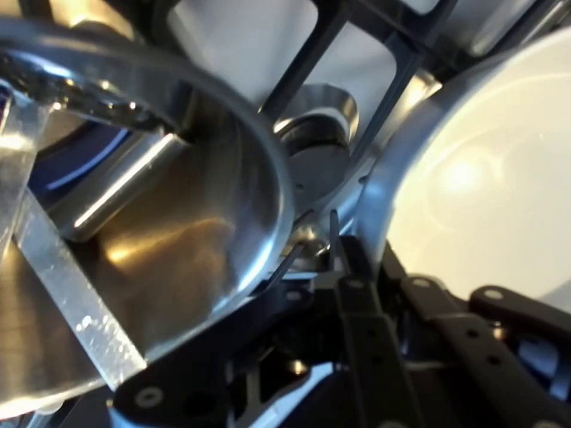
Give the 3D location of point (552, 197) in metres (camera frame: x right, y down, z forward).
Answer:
(0.120, -0.008, 0.198)

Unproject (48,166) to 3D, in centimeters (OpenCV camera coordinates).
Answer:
(-10.6, -2.1, 19.3)

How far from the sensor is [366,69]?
32.2cm

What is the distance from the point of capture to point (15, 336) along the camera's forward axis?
0.641 feet

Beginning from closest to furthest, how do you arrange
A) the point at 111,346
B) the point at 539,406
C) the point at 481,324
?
the point at 539,406, the point at 481,324, the point at 111,346

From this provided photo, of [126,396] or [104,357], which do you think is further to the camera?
[104,357]

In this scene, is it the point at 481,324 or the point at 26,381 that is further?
the point at 26,381

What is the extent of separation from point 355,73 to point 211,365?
27.7 centimetres

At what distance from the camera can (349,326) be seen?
99 mm

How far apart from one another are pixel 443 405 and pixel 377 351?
1.5cm

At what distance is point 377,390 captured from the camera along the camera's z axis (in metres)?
0.077

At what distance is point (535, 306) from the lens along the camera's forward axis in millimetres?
115

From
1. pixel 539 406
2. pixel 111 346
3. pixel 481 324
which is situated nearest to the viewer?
pixel 539 406

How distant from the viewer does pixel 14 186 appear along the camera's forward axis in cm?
16.6

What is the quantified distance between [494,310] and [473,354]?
0.029 m

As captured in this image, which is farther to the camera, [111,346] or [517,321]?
[111,346]

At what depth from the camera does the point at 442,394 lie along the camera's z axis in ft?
0.287

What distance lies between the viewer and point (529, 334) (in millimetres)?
109

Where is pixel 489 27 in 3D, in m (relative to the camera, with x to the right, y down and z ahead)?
(0.147, -0.134, 0.317)

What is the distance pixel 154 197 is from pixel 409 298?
0.133 metres

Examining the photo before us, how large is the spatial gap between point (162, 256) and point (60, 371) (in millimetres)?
66

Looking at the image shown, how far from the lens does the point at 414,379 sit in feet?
0.298

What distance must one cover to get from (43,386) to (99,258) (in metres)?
0.059
